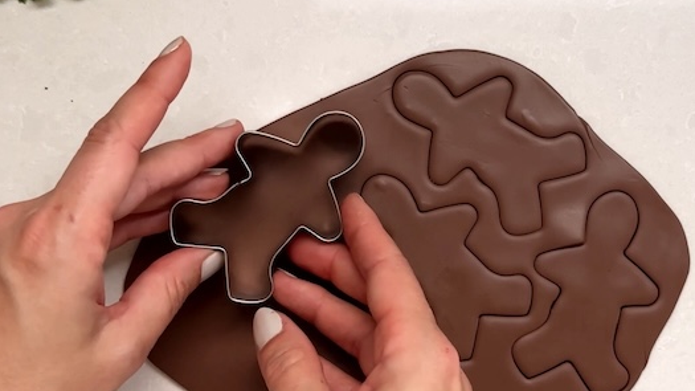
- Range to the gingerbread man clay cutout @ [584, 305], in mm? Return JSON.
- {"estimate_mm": 600}
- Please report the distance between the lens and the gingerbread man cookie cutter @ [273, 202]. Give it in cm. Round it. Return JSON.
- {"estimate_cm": 58}
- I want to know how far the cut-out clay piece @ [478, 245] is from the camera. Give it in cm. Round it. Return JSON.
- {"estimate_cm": 60}
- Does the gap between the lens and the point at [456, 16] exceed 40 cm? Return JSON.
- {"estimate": true}
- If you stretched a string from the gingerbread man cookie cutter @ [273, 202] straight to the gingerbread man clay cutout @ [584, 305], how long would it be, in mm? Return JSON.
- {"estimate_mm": 137}
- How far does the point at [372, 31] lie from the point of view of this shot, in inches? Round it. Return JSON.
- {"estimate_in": 24}
